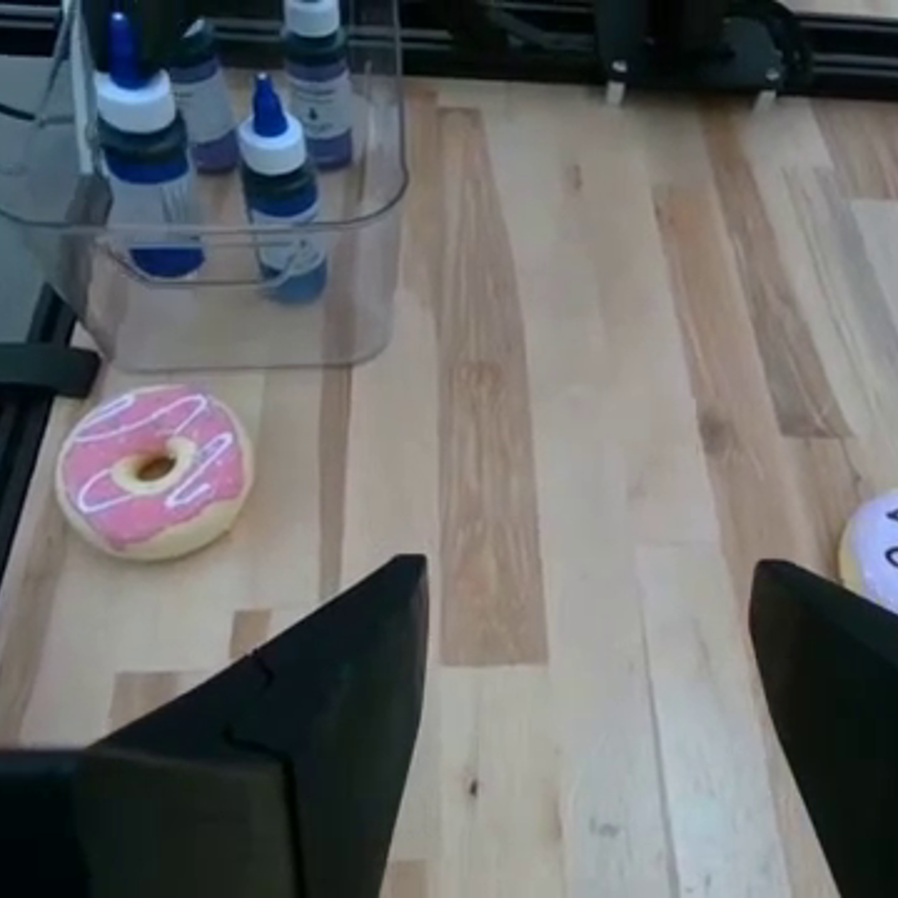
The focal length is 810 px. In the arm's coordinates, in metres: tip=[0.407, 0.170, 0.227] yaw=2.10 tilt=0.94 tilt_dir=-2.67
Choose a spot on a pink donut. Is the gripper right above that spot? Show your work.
Pink donut: at (153, 462)
Spot straight below the gripper: (494, 845)
Error right in the image ≈ -0.158 m
Error up in the image ≈ 0.152 m
Image right, in the arm's axes = (cos(yaw), sin(yaw)) = (cos(2.10), sin(2.10)) = (-0.505, 0.863)
Image up, in the arm's axes = (-sin(yaw), cos(yaw)) = (-0.863, -0.505)
Move = error right × image right + error up × image up = -0.158 × (-0.505, 0.863) + 0.152 × (-0.863, -0.505) = (-0.051, -0.213) m
Target = tip + move = (0.407, 0.170) + (-0.051, -0.213) = (0.356, -0.043) m
Length of the move = √((-0.051)² + (-0.213)²) = 0.219 m
Lined up (within 0.02 m)? 0.219 ≥ 0.02, so no
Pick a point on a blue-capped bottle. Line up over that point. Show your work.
Blue-capped bottle: at (143, 135)
Spot straight below the gripper: (494, 845)
Error right in the image ≈ -0.161 m
Error up in the image ≈ 0.256 m
Image right, in the arm's axes = (cos(yaw), sin(yaw)) = (cos(2.10), sin(2.10)) = (-0.505, 0.863)
Image up, in the arm's axes = (-sin(yaw), cos(yaw)) = (-0.863, -0.505)
Move = error right × image right + error up × image up = -0.161 × (-0.505, 0.863) + 0.256 × (-0.863, -0.505) = (-0.140, -0.268) m
Target = tip + move = (0.407, 0.170) + (-0.140, -0.268) = (0.267, -0.098) m
Length of the move = √((-0.140)² + (-0.268)²) = 0.302 m
Lined up to begin with (within 0.02 m)? 0.302 ≥ 0.02, so no
